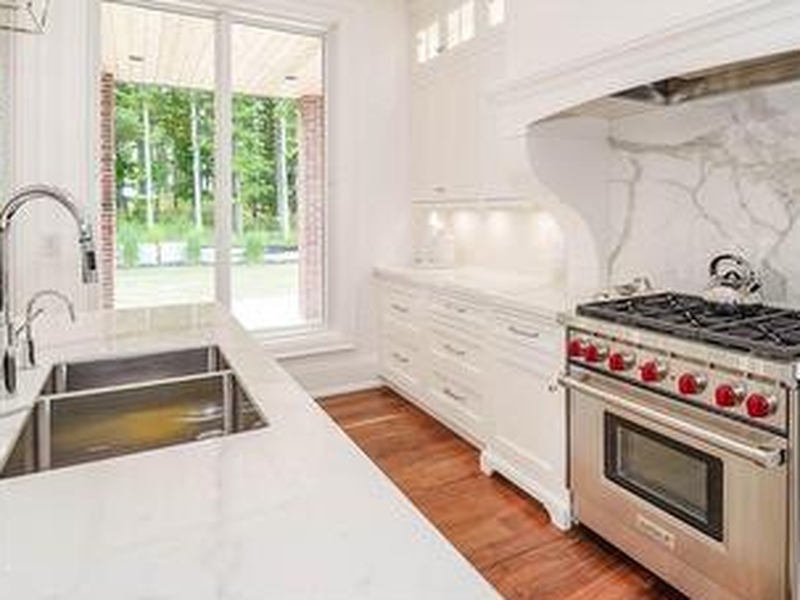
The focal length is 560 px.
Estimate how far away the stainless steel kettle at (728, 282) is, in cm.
205.5
